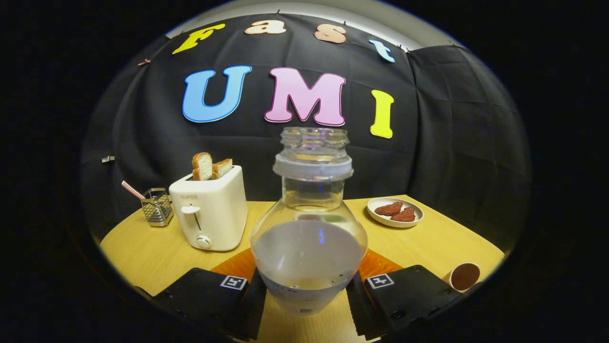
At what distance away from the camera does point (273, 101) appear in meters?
0.546

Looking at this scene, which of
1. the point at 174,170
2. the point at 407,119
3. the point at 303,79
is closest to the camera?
the point at 174,170

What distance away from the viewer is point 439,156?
744 millimetres

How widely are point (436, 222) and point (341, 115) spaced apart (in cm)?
63.9

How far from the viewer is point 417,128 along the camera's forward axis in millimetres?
830

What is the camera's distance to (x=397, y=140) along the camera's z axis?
78.7 centimetres

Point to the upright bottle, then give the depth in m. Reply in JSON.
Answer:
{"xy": [308, 228], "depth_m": 0.073}

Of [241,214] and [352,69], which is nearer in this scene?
[241,214]

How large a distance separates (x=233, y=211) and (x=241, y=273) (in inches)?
8.80

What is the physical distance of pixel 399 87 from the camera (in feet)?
2.331

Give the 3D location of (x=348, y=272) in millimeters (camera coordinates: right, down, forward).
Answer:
(22, 59, 68)

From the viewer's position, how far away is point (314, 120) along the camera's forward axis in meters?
0.618

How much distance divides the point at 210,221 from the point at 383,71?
113.8 cm

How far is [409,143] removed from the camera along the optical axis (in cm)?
82.8

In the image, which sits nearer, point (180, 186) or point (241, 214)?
point (180, 186)

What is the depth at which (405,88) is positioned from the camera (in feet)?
2.383

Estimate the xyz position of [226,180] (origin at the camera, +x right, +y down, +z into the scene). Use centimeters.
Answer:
(-15.3, 0.5, 26.6)

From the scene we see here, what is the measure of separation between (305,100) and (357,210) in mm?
538
